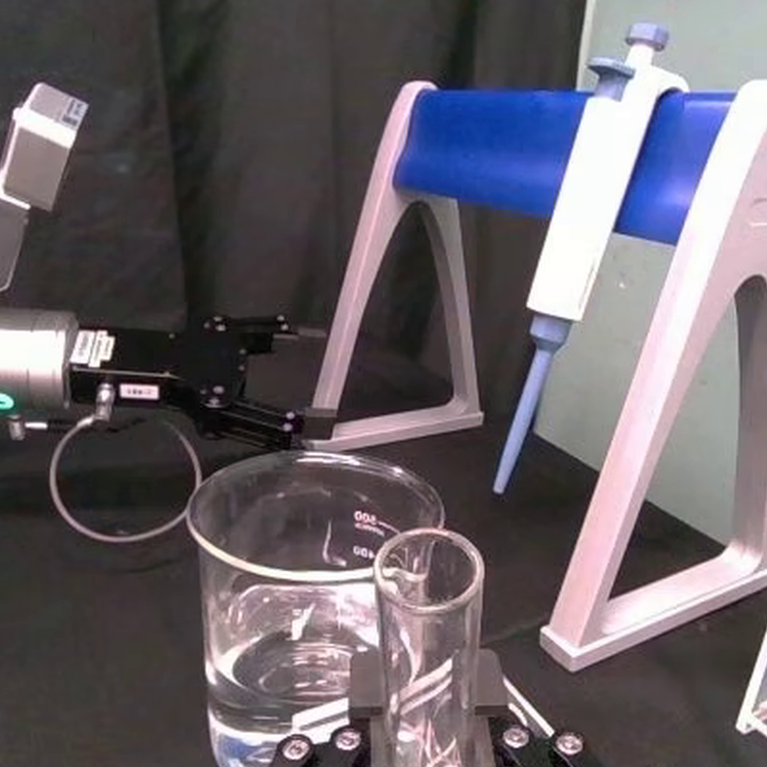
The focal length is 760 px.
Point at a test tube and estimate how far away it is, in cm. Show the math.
Location: (443, 646)
Edge pixels: (385, 678), (473, 678)
Size in pixels = 473 − 385 = 88 px
Real size ≈ 1.5 cm
Distance = focal length × real size / size in pixels = 760 × 1.5 / 88 = 13.0 cm
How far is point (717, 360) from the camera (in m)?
0.834
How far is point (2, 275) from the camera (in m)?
0.377
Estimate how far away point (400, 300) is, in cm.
99.6
